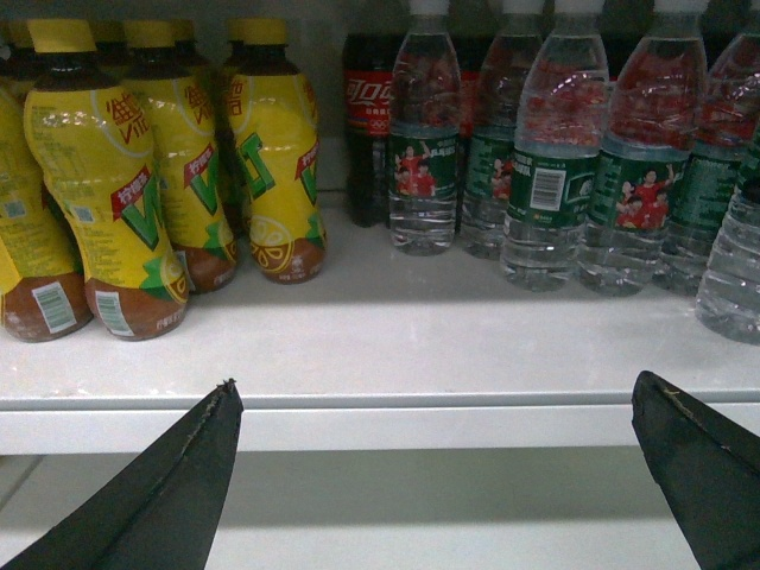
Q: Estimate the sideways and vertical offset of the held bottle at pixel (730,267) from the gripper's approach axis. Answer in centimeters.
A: 23.1 right, 8.0 down
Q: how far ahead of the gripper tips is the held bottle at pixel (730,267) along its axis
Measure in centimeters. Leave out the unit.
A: 21.9
